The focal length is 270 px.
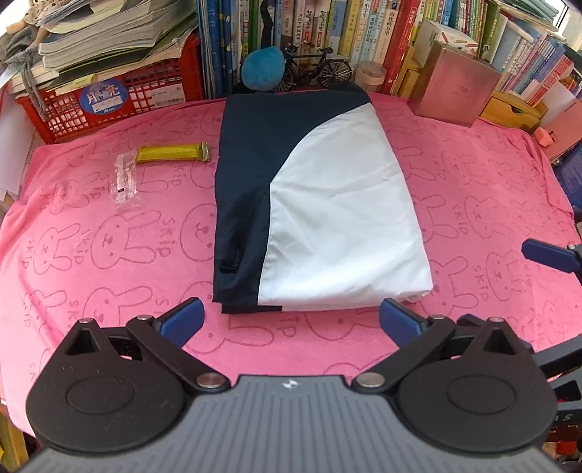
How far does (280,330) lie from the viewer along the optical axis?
0.264 metres

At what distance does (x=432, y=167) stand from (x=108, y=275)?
1.623 ft

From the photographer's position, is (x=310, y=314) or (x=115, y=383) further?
(x=310, y=314)

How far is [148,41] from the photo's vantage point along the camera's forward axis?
9.21 inches

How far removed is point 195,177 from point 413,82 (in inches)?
17.12

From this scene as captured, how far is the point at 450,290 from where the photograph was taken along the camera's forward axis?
301 mm

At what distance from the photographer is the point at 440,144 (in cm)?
42.9

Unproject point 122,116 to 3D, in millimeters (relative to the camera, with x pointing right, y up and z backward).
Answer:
(-314, 222, -383)

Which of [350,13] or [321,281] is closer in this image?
[321,281]

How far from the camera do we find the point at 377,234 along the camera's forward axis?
26.8 centimetres

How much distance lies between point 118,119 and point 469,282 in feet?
2.066

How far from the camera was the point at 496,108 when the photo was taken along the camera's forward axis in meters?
0.466

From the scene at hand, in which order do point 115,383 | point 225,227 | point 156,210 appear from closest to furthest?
point 115,383, point 225,227, point 156,210

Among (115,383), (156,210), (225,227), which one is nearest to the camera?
(115,383)

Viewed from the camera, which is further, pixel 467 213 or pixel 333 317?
pixel 467 213

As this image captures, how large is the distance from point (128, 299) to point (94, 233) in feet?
0.364

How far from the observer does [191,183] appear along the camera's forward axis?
332 millimetres

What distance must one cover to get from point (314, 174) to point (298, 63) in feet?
0.907

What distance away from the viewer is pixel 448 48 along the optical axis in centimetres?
32.7

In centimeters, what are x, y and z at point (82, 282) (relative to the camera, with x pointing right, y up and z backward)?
(-26.2, -5.5, -25.6)

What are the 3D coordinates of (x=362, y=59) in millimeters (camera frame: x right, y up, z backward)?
(127, 340, -422)

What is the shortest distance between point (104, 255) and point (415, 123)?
551mm

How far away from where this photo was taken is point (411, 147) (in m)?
0.413
